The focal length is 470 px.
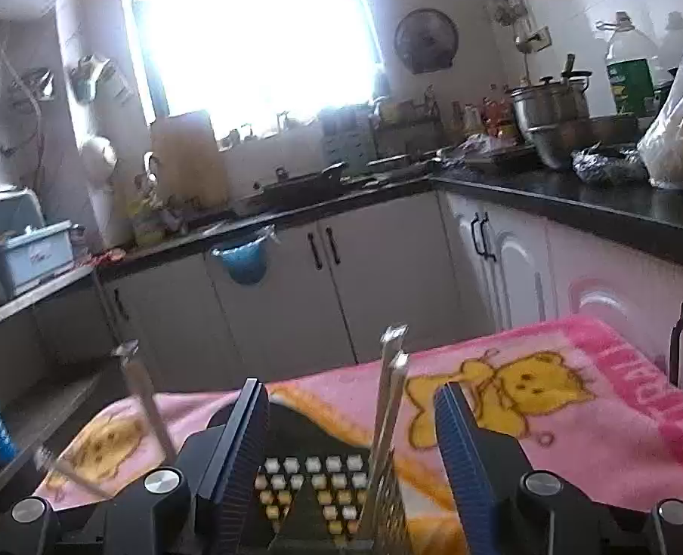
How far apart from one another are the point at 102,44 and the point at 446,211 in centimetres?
184.0

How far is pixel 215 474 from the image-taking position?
8.0cm

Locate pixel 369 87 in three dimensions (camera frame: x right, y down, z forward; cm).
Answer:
(12.4, -87.8, 202.0)

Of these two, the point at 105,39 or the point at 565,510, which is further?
the point at 105,39

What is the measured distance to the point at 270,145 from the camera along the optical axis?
6.695 ft

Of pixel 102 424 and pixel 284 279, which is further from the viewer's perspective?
pixel 284 279

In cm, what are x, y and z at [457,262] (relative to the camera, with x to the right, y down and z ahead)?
(38.5, -5.1, 151.1)

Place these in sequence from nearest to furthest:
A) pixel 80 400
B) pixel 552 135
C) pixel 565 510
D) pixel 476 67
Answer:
pixel 565 510, pixel 552 135, pixel 80 400, pixel 476 67

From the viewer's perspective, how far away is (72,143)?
169.9cm

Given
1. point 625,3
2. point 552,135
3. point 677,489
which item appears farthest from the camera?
point 625,3

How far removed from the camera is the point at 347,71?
202.0 cm

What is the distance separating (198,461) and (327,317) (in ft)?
5.041

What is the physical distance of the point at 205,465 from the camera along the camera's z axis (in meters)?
0.082

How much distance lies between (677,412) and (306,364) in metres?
1.412

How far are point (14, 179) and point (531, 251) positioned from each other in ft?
6.379

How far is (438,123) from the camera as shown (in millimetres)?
1900

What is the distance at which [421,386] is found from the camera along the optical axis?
0.560m

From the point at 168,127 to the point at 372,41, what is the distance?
3.363 ft

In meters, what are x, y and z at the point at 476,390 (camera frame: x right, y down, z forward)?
(0.157, 0.133, 0.515)

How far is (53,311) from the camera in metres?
1.587

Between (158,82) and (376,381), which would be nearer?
(376,381)

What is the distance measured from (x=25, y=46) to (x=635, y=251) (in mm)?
2331

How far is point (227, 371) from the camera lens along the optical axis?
1671mm
